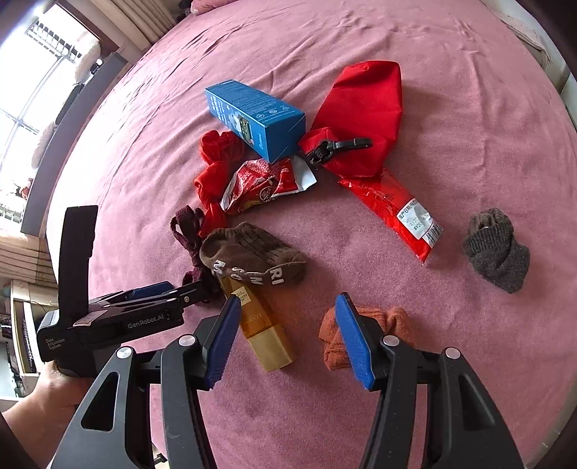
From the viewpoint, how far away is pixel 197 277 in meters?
0.20

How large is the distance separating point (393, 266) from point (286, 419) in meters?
0.18

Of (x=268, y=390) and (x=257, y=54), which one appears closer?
(x=268, y=390)

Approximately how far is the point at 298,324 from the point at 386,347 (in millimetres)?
128

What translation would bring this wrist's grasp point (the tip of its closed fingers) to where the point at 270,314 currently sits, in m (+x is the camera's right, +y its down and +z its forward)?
(-0.016, 0.027, 0.061)

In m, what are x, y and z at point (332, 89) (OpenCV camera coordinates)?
(0.061, -0.207, 0.242)

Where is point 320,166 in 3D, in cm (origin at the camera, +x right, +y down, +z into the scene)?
(3.5, -8.0, 22.1)

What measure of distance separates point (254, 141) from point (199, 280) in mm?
152

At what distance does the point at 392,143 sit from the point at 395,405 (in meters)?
0.21

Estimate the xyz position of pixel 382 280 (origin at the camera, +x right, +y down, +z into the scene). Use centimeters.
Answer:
(8.3, 3.3, 17.8)

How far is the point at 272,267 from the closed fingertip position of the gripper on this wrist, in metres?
0.07

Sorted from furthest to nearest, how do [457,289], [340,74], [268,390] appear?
[340,74], [268,390], [457,289]

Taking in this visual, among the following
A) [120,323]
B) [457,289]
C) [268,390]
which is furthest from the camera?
[268,390]

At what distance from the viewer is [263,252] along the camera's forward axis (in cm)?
20.1

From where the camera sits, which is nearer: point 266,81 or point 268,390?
point 268,390

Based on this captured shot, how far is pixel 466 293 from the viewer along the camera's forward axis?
0.490ft

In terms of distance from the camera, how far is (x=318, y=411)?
164 mm

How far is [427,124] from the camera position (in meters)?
0.19

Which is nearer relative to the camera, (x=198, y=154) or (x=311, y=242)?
(x=311, y=242)

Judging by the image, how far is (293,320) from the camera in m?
0.20

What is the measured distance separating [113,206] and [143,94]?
437mm

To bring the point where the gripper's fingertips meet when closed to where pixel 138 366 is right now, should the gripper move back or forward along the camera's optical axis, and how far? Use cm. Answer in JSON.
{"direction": "back", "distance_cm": 6.7}

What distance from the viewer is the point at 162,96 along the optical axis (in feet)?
1.32

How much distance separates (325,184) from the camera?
8.56 inches

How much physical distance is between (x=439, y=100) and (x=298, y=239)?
0.26 metres

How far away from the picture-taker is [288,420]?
173mm

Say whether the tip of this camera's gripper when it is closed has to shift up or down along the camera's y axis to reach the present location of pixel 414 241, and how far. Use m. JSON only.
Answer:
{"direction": "up", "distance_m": 0.037}
